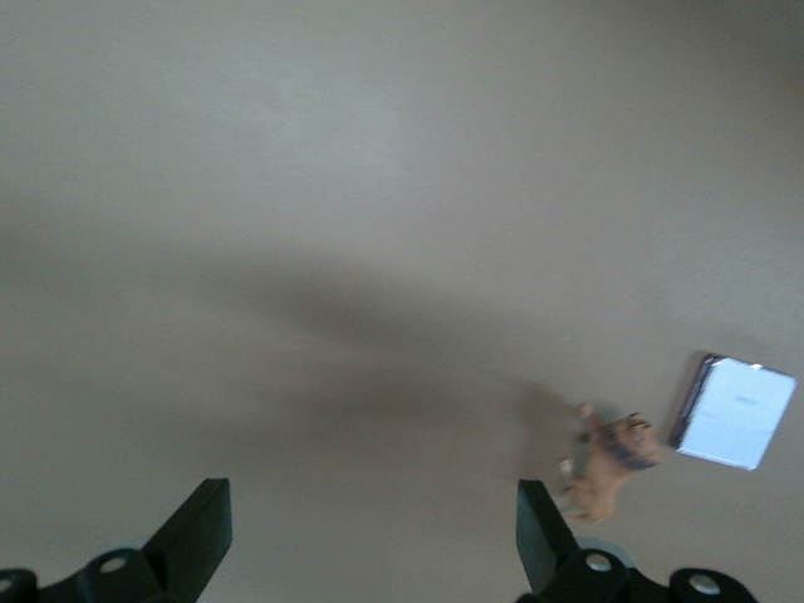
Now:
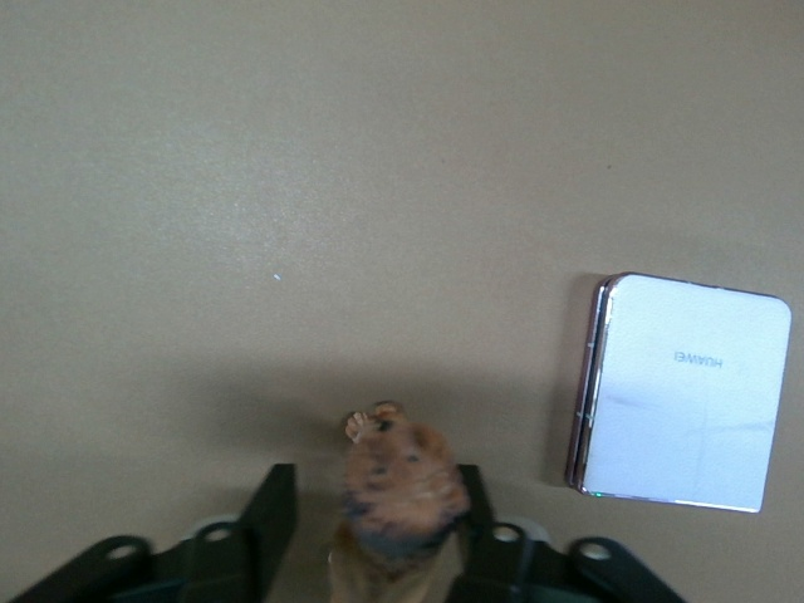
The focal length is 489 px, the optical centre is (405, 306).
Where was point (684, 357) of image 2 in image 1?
[740, 398]
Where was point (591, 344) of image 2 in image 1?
[696, 385]
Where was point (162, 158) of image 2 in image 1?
[524, 278]
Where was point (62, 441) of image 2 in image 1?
[458, 400]
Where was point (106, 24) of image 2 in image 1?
[512, 212]
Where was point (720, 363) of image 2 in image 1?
[756, 403]
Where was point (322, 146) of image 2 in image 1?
[596, 279]
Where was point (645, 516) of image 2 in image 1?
[699, 464]
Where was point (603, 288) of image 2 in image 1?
[709, 360]
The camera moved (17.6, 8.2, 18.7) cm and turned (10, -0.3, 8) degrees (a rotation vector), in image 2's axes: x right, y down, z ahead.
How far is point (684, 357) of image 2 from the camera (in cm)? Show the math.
In image 1: (740, 398)
Lens distortion: small
With the camera's turn undone = (740, 398) rotated by (-10, 0.3, -8) degrees = (774, 439)
Disparity in x = 774 - 684 = 90 px
Pixels from centre = 774 - 405 = 369 px
Depth = (focal length * move right - pixels from centre * move ahead) / disparity = (489 * 17.6 - 369 * 18.7) / 90 = (8606.4 - 6900.3) / 90 = 1706.1 / 90 = 19.0 cm
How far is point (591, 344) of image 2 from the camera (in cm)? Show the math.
In image 1: (696, 385)
Lens distortion: small
With the camera's turn undone = (696, 385) rotated by (-10, 0.3, -8) degrees = (725, 432)
Disparity in x = 725 - 591 = 134 px
Pixels from centre = 725 - 405 = 320 px
Depth = (focal length * move right - pixels from centre * move ahead) / disparity = (489 * 17.6 - 320 * 18.7) / 134 = (8606.4 - 5984) / 134 = 2622.4 / 134 = 19.6 cm
